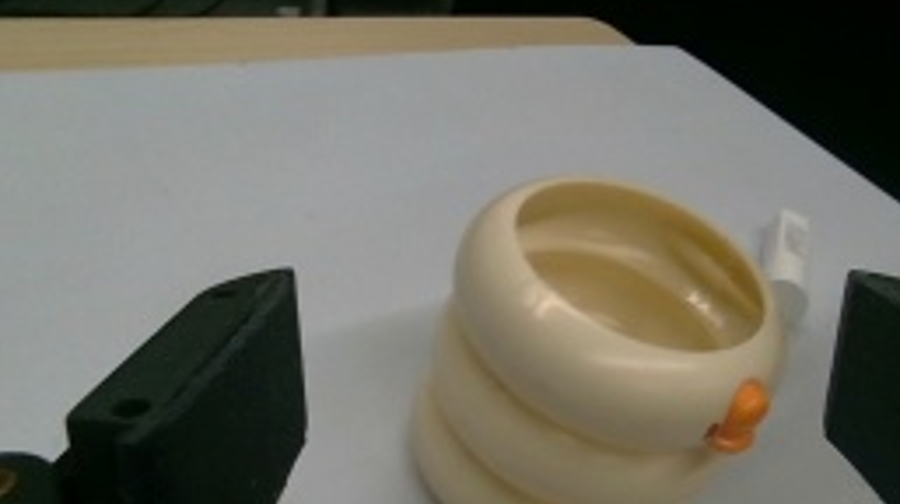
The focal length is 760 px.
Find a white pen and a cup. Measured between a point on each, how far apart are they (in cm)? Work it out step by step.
White pen: pixel (786, 260), depth ≈ 40.0 cm
Cup: pixel (597, 376), depth ≈ 19.3 cm
Offset across the image ≈ 13.0 cm
Depth offset = 40.0 − 19.3 = 20.7 cm
Distance = √(offset across the image² + depth offset²) = √(13.0² + 20.7²) = 24.4 cm
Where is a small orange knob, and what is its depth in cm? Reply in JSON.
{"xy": [737, 411], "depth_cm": 19.9}
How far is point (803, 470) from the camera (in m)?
0.322
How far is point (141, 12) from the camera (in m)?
1.660
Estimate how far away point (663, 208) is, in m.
0.255
